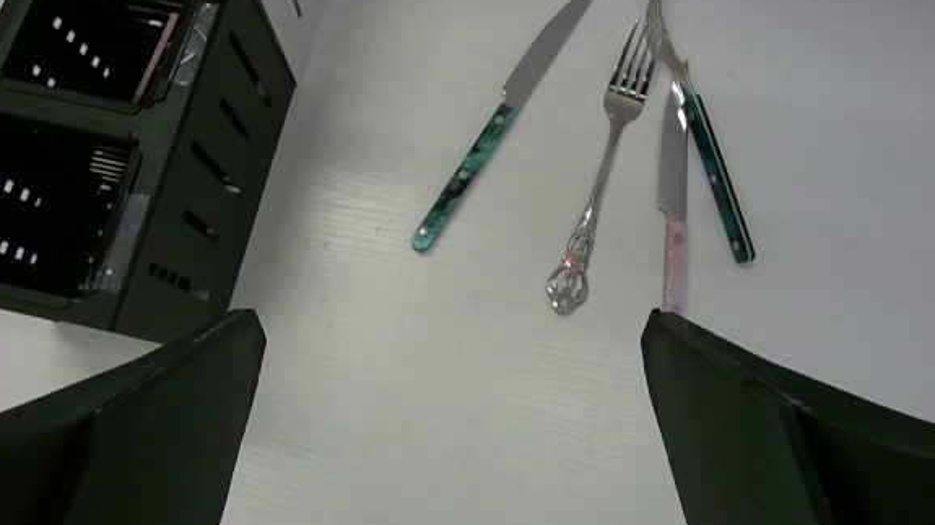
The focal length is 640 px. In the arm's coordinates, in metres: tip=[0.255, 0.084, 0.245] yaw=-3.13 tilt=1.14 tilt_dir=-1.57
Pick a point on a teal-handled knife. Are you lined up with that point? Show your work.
Teal-handled knife: at (491, 138)
Where the gripper would land if lowered vertically: (449, 383)
Gap right in the image ≈ 0.029 m
Gap up in the image ≈ 0.156 m
Image right, in the arm's axes = (cos(yaw), sin(yaw)) = (cos(-3.13), sin(-3.13)) = (-1.000, -0.012)
Image up, in the arm's axes = (-sin(yaw), cos(yaw)) = (0.012, -1.000)
Move = gap right × image right + gap up × image up = 0.029 × (-1.000, -0.012) + 0.156 × (0.012, -1.000) = (-0.027, -0.156) m
New position = tip + move = (0.255, 0.084) + (-0.027, -0.156) = (0.228, -0.072) m
Length of the move = √((-0.027)² + (-0.156)²) = 0.158 m
Lined up (within 0.02 m)? 0.158 ≥ 0.02, so no
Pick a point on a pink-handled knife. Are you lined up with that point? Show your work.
Pink-handled knife: at (674, 212)
Where the gripper would land if lowered vertically: (449, 383)
Gap right in the image ≈ 0.145 m
Gap up in the image ≈ 0.106 m
Image right, in the arm's axes = (cos(yaw), sin(yaw)) = (cos(-3.13), sin(-3.13)) = (-1.000, -0.012)
Image up, in the arm's axes = (-sin(yaw), cos(yaw)) = (0.012, -1.000)
Move = gap right × image right + gap up × image up = 0.145 × (-1.000, -0.012) + 0.106 × (0.012, -1.000) = (-0.144, -0.108) m
New position = tip + move = (0.255, 0.084) + (-0.144, -0.108) = (0.111, -0.024) m
Length of the move = √((-0.144)² + (-0.108)²) = 0.180 m
Lined up (within 0.02 m)? 0.180 ≥ 0.02, so no
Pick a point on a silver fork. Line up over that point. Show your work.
Silver fork: at (600, 189)
Where the gripper would land if lowered vertically: (449, 383)
Gap right in the image ≈ 0.099 m
Gap up in the image ≈ 0.123 m
Image right, in the arm's axes = (cos(yaw), sin(yaw)) = (cos(-3.13), sin(-3.13)) = (-1.000, -0.012)
Image up, in the arm's axes = (-sin(yaw), cos(yaw)) = (0.012, -1.000)
Move = gap right × image right + gap up × image up = 0.099 × (-1.000, -0.012) + 0.123 × (0.012, -1.000) = (-0.098, -0.124) m
New position = tip + move = (0.255, 0.084) + (-0.098, -0.124) = (0.157, -0.040) m
Length of the move = √((-0.098)² + (-0.124)²) = 0.158 m
Lined up before moving (within 0.02 m)? 0.158 ≥ 0.02, so no
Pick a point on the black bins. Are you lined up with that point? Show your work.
Black bins: at (220, 156)
Where the gripper would land if lowered vertically: (449, 383)
Gap right in the image ≈ -0.121 m
Gap up in the image ≈ 0.112 m
Image right, in the arm's axes = (cos(yaw), sin(yaw)) = (cos(-3.13), sin(-3.13)) = (-1.000, -0.012)
Image up, in the arm's axes = (-sin(yaw), cos(yaw)) = (0.012, -1.000)
Move = gap right × image right + gap up × image up = -0.121 × (-1.000, -0.012) + 0.112 × (0.012, -1.000) = (0.122, -0.111) m
New position = tip + move = (0.255, 0.084) + (0.122, -0.111) = (0.377, -0.027) m
Length of the move = √(0.122² + (-0.111)²) = 0.165 m
Lined up (within 0.02 m)? 0.165 ≥ 0.02, so no
